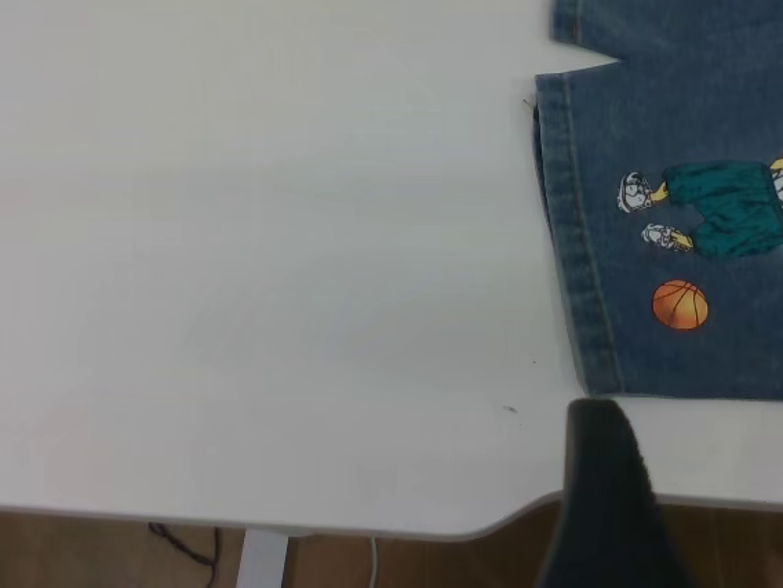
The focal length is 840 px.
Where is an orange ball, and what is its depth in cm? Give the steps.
Position in the image: (678, 301)
Endpoints: (652, 305), (706, 305)
Size in the image = 706 - 652 = 54 px
Real size: about 2.6 cm
Depth = focal length * real size / size in the image = 840 * 2.6 / 54 = 40.4 cm
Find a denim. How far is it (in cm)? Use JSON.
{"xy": [742, 29], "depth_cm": 49.6}
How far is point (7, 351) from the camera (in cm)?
45.0
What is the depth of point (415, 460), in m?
0.394
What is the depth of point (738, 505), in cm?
37.3
